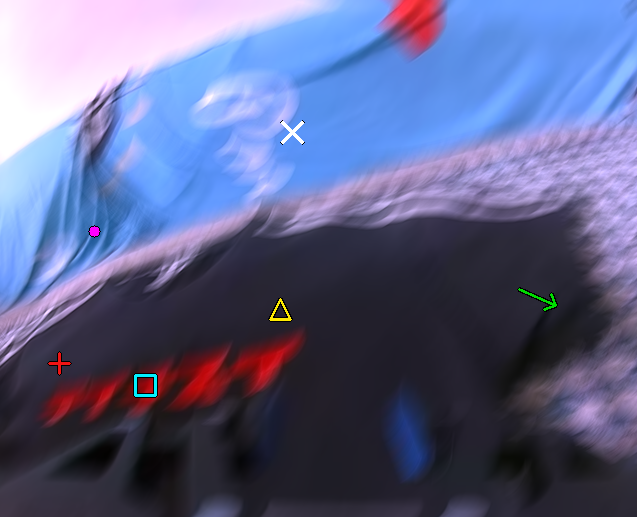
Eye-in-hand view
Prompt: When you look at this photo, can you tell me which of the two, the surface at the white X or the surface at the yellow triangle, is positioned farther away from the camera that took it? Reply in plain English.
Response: It would be the surface at the white X.

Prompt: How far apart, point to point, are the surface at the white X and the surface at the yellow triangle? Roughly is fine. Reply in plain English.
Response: Estimated: 18 centimeters.

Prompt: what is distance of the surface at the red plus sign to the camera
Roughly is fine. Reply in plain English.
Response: Somewhere near 31 centimeters.

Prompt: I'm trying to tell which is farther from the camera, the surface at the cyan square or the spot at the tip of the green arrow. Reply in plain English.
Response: The surface at the cyan square is further away.

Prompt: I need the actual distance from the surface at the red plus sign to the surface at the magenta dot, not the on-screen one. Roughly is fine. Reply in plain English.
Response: Estimated: 16 centimeters.

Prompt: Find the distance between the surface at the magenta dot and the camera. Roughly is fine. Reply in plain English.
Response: Roughly 41 centimeters.

